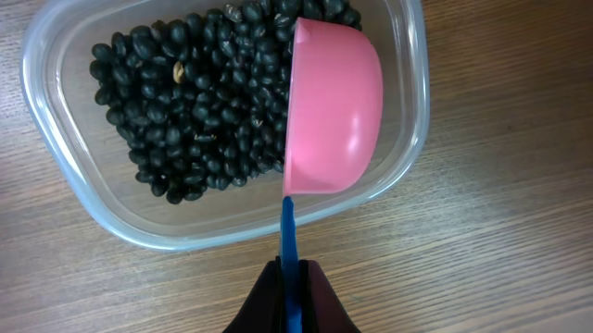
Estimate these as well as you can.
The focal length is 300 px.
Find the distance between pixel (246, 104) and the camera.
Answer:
Around 16.6 cm.
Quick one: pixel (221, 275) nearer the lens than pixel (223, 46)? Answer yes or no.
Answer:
No.
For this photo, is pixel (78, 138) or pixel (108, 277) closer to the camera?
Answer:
Pixel (78, 138).
